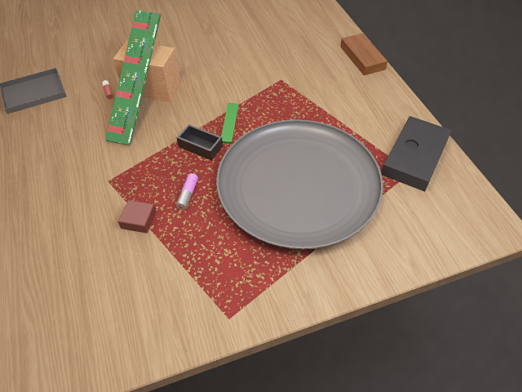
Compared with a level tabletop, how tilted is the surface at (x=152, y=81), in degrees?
90°
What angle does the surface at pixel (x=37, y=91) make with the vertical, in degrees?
90°
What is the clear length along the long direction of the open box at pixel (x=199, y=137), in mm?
64 mm
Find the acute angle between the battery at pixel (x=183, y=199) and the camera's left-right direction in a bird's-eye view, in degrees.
77°
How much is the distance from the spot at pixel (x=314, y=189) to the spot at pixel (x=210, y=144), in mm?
211 mm
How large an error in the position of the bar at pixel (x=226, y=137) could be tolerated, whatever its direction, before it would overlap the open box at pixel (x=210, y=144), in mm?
6 mm
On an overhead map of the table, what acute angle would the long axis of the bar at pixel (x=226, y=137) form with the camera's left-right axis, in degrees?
85°
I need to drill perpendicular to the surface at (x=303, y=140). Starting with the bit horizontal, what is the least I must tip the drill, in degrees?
76°
